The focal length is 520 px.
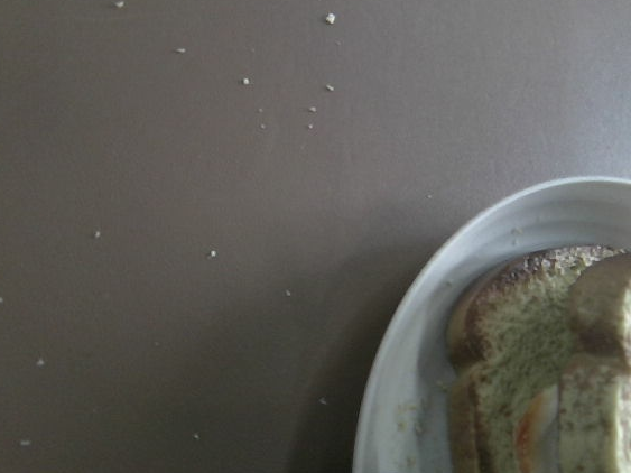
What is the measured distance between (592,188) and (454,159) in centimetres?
5.1

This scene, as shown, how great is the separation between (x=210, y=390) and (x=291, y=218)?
61 millimetres

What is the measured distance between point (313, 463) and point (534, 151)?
5.77 inches

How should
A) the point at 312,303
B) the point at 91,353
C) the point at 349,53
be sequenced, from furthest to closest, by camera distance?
the point at 349,53
the point at 312,303
the point at 91,353

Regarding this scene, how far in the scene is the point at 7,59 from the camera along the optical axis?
163 millimetres

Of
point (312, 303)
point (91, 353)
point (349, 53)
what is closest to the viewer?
point (91, 353)

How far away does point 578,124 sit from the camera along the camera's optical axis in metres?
0.22

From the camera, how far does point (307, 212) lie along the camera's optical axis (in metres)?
0.18

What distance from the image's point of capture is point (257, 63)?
18.6cm

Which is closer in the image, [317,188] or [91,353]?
[91,353]

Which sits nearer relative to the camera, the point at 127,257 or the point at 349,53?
the point at 127,257

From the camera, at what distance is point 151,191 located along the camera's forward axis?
0.17 m

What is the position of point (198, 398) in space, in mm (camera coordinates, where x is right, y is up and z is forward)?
(-35, -48, 157)

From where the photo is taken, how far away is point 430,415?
0.552 ft

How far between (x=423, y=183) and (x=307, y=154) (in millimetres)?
45

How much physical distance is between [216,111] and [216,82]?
0.036ft

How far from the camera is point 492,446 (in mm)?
153

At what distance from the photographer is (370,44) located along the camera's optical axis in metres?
0.20

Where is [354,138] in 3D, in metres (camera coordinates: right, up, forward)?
(0.014, 0.036, 0.190)

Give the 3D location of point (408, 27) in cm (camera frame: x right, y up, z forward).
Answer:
(3.7, 8.4, 20.7)

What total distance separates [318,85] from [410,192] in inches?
2.03

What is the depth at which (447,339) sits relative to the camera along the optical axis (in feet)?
0.56
